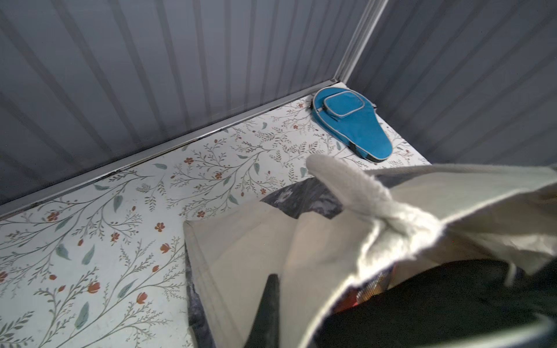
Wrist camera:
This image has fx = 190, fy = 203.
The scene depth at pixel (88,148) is 37.2cm.
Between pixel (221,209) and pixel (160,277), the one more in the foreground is pixel (160,277).
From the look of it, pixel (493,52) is 44.9cm from the camera.
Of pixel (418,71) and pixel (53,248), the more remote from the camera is pixel (418,71).
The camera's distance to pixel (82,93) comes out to 30.5cm.
